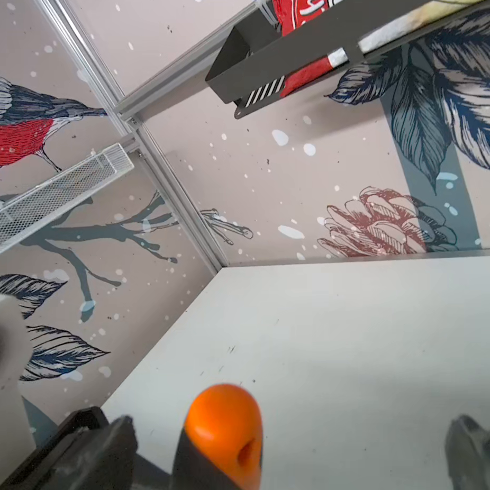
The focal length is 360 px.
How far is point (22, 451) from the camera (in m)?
0.15
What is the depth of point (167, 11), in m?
0.62
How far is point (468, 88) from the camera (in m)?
0.47
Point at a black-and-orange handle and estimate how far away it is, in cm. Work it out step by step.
Pixel: (218, 456)
Endpoints: (173, 464), (260, 473)
Apparent size = √((260 − 173)² + (473 − 464)²) = 87 px
Physical size ≈ 2.3 cm
Depth = focal length × physical size / apparent size = 360 × 2.3 / 87 = 9.5 cm
